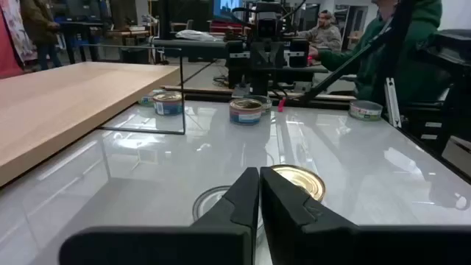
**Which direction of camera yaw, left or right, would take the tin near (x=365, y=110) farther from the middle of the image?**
Left.

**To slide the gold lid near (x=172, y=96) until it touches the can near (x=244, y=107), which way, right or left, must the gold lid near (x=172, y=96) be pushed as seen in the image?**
Right.

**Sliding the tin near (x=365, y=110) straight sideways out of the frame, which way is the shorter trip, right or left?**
Right.

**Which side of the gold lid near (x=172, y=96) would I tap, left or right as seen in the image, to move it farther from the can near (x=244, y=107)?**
Right.

